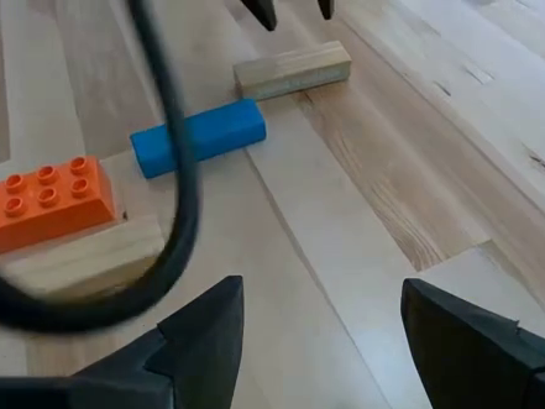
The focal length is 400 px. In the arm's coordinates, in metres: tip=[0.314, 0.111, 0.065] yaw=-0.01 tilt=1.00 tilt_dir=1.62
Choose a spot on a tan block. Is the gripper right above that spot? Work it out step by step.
Tan block: pixel (293, 71)
Spot straight below the gripper: (328, 370)
Error right in the picture ≈ -0.013 m
Error up in the picture ≈ 0.183 m
Picture right, in the arm's axes = (cos(yaw), sin(yaw)) = (cos(-0.01), sin(-0.01)) = (1.000, -0.010)
Picture up, in the arm's axes = (-sin(yaw), cos(yaw)) = (0.010, 1.000)
Move = error right * picture right + error up * picture up = -0.013 * (1.000, -0.010) + 0.183 * (0.010, 1.000) = (-0.011, 0.183) m
Goal = tip + move = (0.314, 0.111) + (-0.011, 0.183) = (0.303, 0.294) m
Length of the move = sqrt((-0.011)^2 + 0.183^2) = 0.183 m
Lined up (within 0.02 m)? 0.183 >= 0.02, so no
